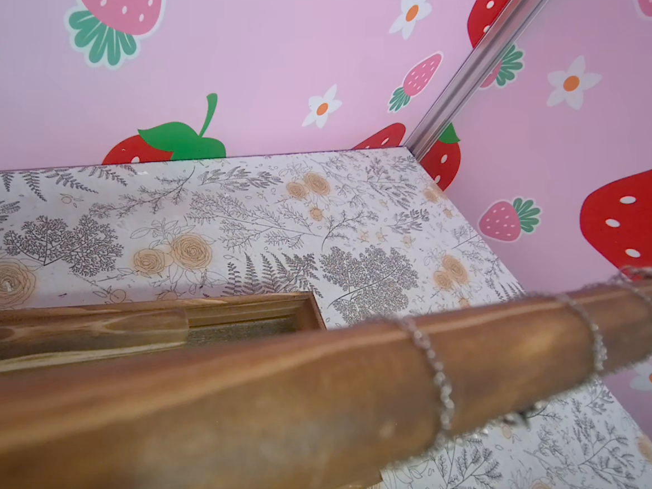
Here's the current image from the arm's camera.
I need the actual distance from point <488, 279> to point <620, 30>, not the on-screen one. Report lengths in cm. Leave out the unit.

32.2

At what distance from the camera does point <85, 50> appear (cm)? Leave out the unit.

28.6

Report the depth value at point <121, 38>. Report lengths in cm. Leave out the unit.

29.6

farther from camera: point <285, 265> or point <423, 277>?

point <423, 277>

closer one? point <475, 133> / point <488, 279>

point <488, 279>

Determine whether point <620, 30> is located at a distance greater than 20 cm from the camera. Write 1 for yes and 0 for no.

1

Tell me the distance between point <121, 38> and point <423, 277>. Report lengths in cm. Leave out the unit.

39.9

